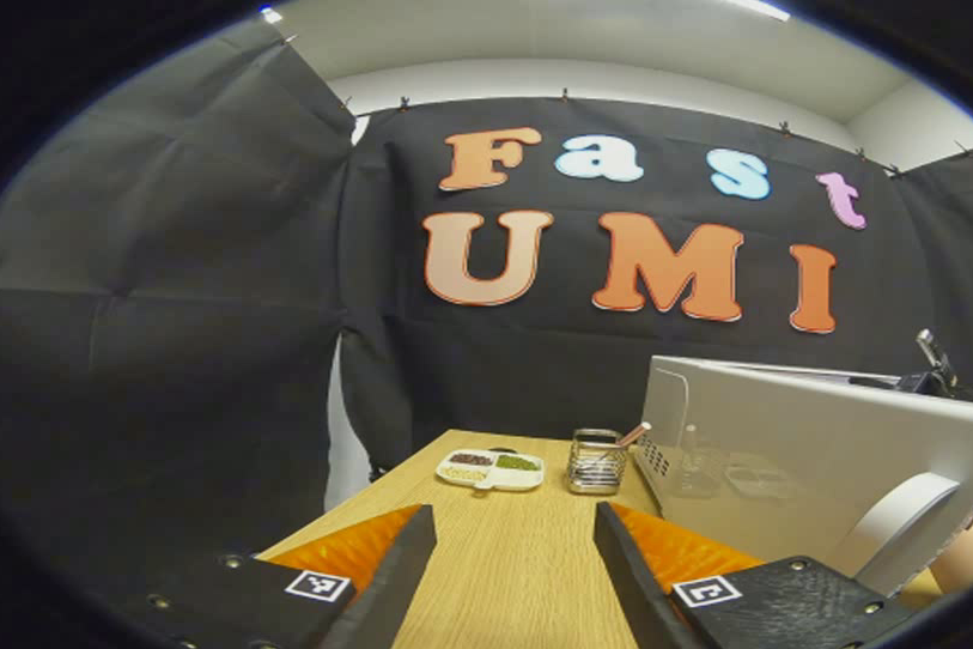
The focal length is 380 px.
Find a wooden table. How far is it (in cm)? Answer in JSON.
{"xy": [510, 630], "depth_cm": 22.6}
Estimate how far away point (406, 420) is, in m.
1.064
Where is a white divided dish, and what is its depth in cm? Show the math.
Location: (491, 468)
Edge pixels: (437, 466), (545, 472)
Size in pixels = √((545 − 437)² + (472 − 466)²) = 108 px
True size ≈ 17.7 cm
Depth = focal length × true size ÷ size in pixels = 380 × 17.7 ÷ 108 = 62.3 cm
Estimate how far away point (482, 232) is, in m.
0.909
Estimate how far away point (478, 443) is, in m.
0.784
